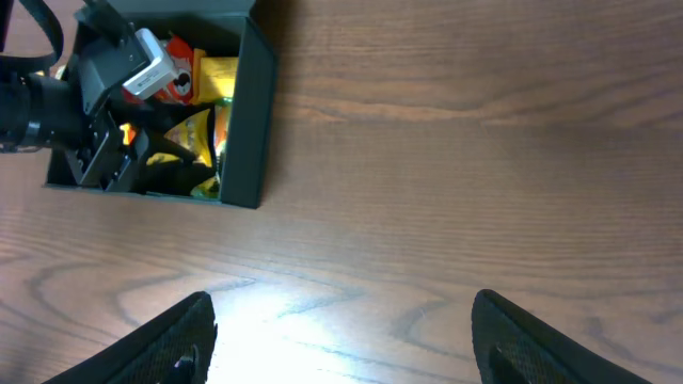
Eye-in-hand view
Tell me the distance from the camera to the spot at pixel (263, 244).
=> Roughly 0.377 metres from the viewpoint.
How far are the spot at pixel (662, 61) and the spot at pixel (374, 191) from each other?
=> That's roughly 0.304 metres.
Based on this photo, what's the distance between the spot at pixel (647, 292) and the spot at pixel (263, 244)?
=> Around 0.367 metres, point to point.
distance camera the spot at pixel (662, 61)
=> The camera is 0.332 metres from the spot at pixel (662, 61).
Work out how far the spot at pixel (645, 149) is from the spot at pixel (505, 201).
=> That's roughly 0.135 metres.
How far away does the spot at pixel (397, 236) sit from the point where this was shot?
=> It's roughly 0.353 metres from the lens.
From where this photo was taken, how far away is the spot at pixel (647, 292)?
=> Somewhere near 0.307 metres.
